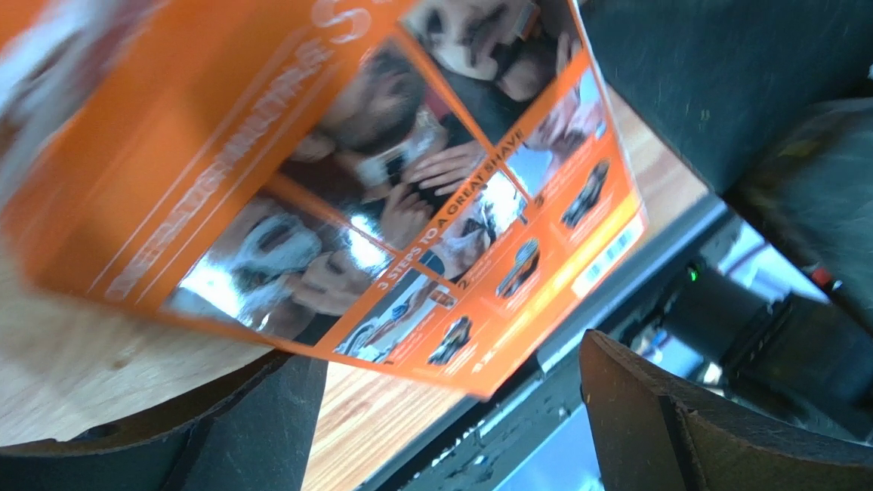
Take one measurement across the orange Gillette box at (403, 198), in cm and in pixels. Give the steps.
Real size ≈ 16.4 cm
Edge pixels: (12, 198), (640, 198)
Size in the image = 640 - 12 = 628 px
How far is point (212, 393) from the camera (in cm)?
9.2
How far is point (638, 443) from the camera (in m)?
0.101
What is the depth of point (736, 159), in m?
0.145
